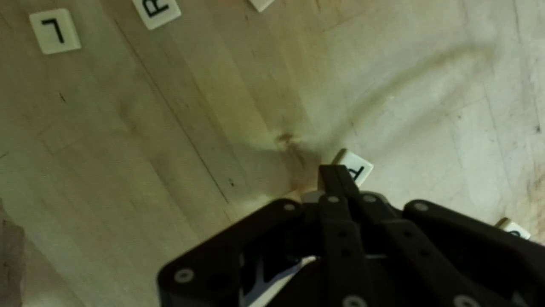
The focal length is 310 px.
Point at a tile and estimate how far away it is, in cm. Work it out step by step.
Location: (52, 22)
Opposite edges: (36, 37), (74, 25)
Apparent size = √((74 − 36)² + (37 − 25)²) = 40 px
Real size ≈ 1.9 cm
Depth = focal length × real size / apparent size = 310 × 1.9 / 40 = 14.7 cm
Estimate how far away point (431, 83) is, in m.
0.169
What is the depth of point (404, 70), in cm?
16.7
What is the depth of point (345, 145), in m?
0.179
